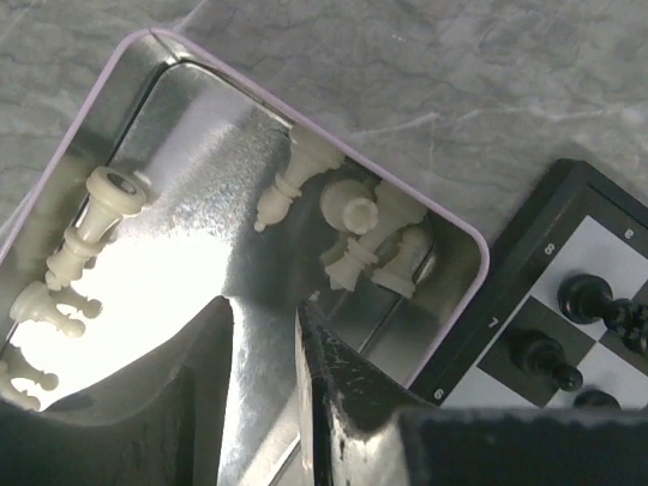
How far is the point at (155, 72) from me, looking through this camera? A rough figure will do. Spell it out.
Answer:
Seventeen centimetres
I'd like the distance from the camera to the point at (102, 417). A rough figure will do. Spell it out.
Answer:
Seven centimetres
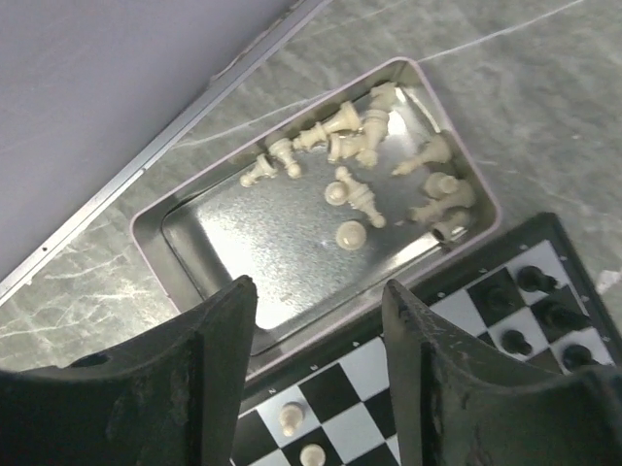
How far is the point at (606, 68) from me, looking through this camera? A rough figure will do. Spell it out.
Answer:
Twenty-eight centimetres
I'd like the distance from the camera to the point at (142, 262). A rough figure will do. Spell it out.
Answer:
Twenty-nine centimetres
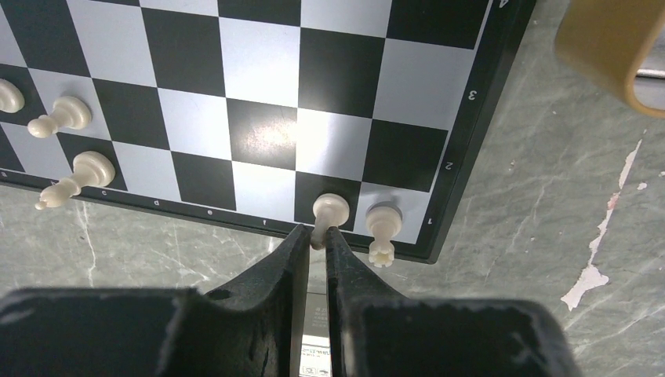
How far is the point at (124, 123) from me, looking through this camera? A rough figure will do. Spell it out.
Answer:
Sixteen centimetres
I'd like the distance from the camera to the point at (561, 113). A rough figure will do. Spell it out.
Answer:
Fourteen centimetres
